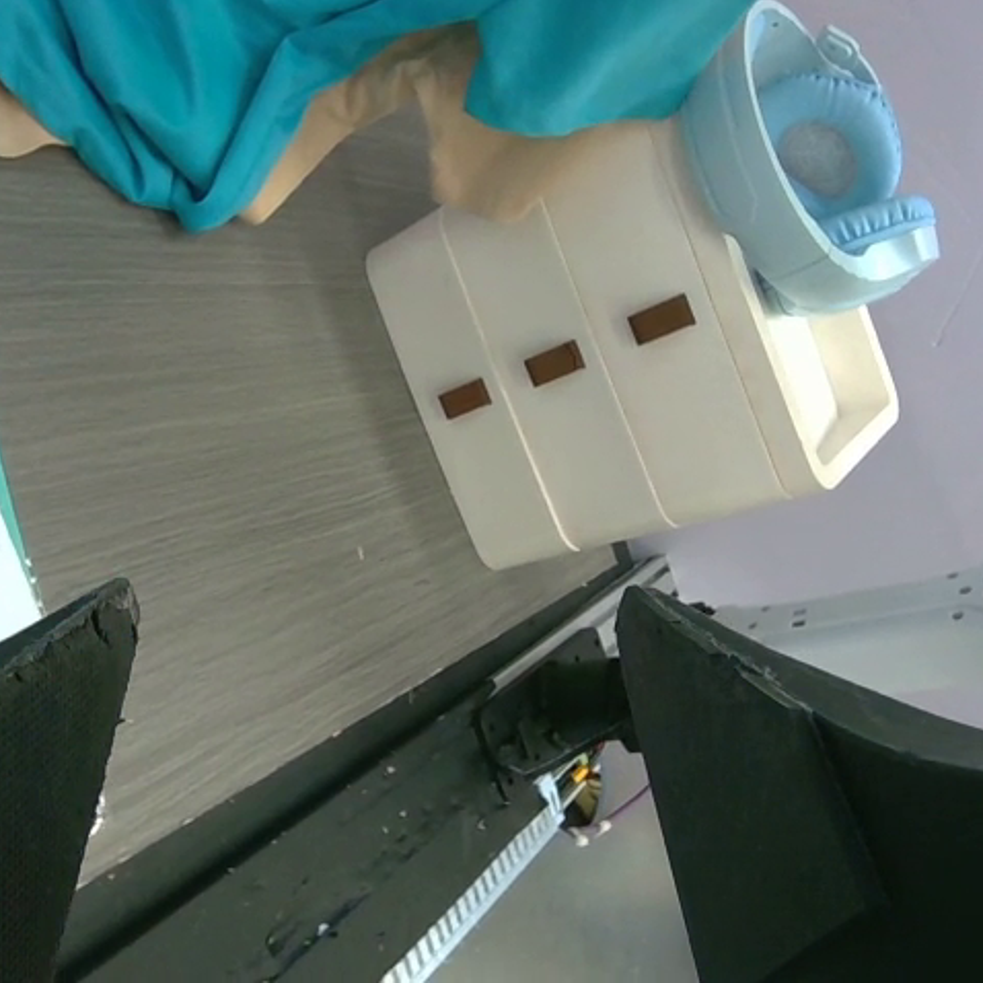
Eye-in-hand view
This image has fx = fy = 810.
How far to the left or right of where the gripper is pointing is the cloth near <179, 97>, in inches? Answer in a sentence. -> In the left-right direction, the cloth near <179, 97> is displaced from the claw by 4.5 in to the left.
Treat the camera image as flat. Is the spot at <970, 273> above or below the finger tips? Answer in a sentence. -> In the camera image, the spot at <970, 273> is above the finger tips.
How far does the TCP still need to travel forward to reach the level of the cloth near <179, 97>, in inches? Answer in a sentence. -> The fingertips would come level with the cloth near <179, 97> after a forward move of 14.2 in.
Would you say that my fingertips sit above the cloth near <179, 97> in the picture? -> No.
